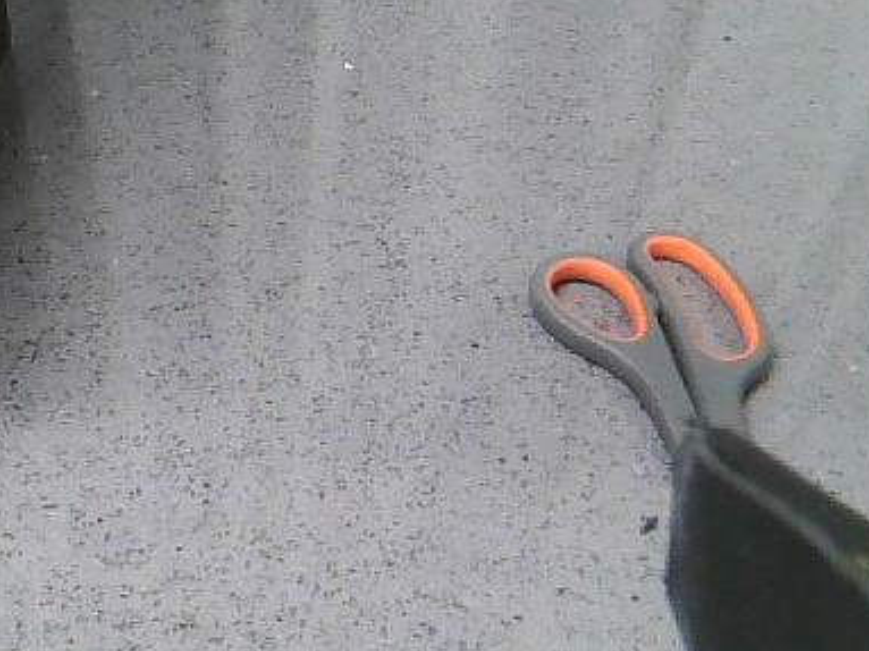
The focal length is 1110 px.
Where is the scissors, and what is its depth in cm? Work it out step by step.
Location: (695, 384)
Opposite edges: (595, 256), (743, 404)
Span in pixels = sqrt((743 - 595)**2 + (404 - 256)**2) = 209 px
Real span ~ 7.3 cm
Distance from the camera = focal length * real span / span in pixels = 1110 * 7.3 / 209 = 38.8 cm
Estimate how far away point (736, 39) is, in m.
0.548
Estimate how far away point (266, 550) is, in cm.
32.1
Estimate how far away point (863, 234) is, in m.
0.438
